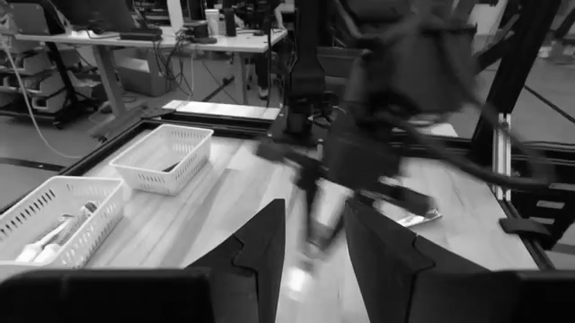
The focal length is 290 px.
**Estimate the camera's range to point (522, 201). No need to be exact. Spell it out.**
fifty-eight centimetres

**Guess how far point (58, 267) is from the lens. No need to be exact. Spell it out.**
thirty-two centimetres

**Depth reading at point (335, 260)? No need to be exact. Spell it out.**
thirty-seven centimetres

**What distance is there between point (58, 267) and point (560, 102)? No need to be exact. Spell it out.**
four hundred eleven centimetres

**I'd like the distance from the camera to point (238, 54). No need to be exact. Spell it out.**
two hundred ten centimetres

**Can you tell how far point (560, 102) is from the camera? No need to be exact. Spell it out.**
two hundred ninety-seven centimetres

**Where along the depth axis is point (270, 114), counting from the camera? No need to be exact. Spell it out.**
seventy-six centimetres

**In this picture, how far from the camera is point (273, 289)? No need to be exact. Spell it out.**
eight centimetres

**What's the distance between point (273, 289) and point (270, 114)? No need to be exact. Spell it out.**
seventy centimetres

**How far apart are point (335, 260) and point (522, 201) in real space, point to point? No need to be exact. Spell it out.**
forty-six centimetres

